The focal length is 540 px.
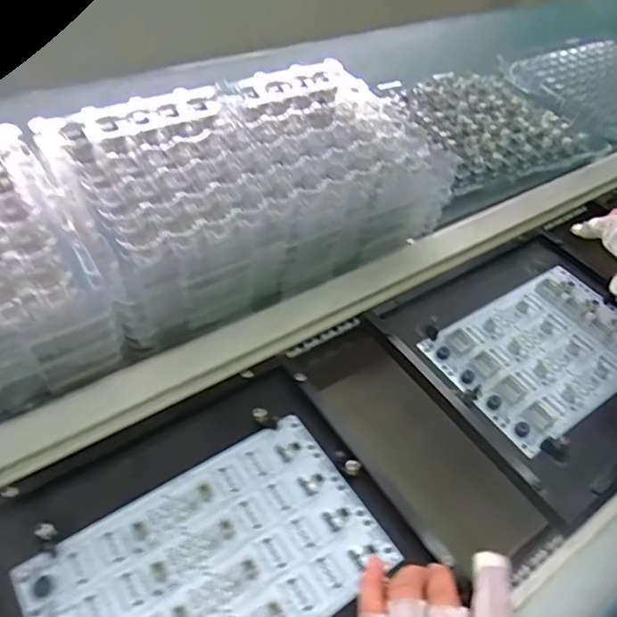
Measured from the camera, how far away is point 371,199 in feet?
1.59

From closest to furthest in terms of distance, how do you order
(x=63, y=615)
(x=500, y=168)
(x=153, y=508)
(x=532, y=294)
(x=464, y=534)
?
(x=63, y=615) < (x=153, y=508) < (x=464, y=534) < (x=532, y=294) < (x=500, y=168)

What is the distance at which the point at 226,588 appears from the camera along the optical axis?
0.34 metres

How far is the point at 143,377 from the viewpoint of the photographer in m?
0.43

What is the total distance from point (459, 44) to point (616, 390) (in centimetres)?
67.5

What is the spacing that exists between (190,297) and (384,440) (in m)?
0.25

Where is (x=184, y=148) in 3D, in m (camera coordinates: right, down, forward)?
(-0.116, -0.149, 0.505)

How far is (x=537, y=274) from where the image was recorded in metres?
0.59

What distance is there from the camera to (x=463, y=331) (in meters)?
0.50

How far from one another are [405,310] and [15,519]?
35.9 centimetres

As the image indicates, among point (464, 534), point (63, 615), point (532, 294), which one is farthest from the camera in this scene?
point (532, 294)

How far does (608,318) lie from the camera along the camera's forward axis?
532 mm

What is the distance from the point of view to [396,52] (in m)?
1.00

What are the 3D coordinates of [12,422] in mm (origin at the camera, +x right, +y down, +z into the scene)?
(-220, 85, 404)

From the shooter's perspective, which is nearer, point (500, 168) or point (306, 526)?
point (306, 526)

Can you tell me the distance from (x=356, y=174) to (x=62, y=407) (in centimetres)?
30.8

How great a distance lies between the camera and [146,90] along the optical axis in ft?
2.42

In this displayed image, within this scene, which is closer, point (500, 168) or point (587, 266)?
point (587, 266)

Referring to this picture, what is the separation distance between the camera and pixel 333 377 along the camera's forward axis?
0.59m

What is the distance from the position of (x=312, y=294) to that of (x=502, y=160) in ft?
1.13

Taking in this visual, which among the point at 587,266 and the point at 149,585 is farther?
the point at 587,266

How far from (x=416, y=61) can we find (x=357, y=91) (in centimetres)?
46.7

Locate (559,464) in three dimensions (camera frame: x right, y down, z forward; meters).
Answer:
(0.193, 0.120, 0.417)
